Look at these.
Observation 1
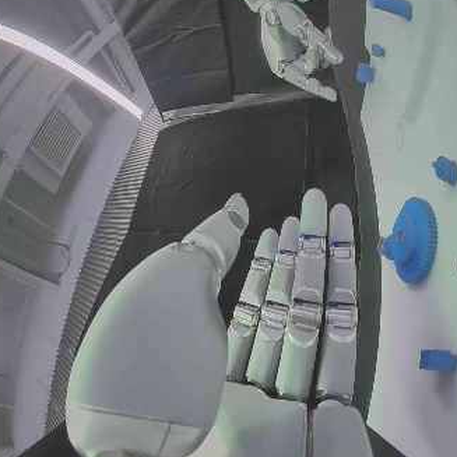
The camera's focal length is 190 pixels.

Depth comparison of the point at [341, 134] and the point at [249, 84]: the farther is the point at [249, 84].
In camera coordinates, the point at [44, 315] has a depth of 105.7cm.
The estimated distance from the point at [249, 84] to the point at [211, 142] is 44.7cm.
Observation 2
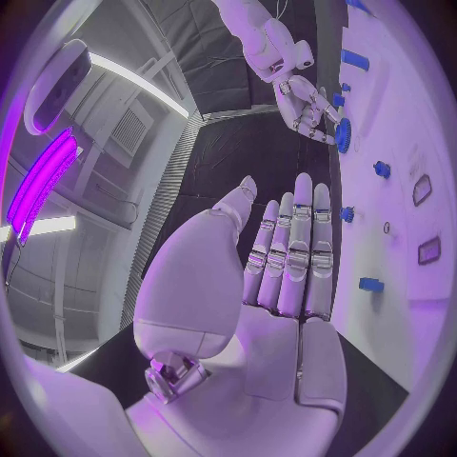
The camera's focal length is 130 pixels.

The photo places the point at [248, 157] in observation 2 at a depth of 90.6cm.
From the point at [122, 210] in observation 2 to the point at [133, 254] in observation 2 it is 60.1cm.
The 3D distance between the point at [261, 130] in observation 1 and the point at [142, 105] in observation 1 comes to 156.6cm.
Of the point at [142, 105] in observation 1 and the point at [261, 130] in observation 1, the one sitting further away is the point at [142, 105] in observation 1.
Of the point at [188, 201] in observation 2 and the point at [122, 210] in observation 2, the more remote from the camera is the point at [122, 210] in observation 2.
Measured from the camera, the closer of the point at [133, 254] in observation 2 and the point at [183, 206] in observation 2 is the point at [183, 206] in observation 2.
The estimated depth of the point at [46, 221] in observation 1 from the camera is 127.9cm.
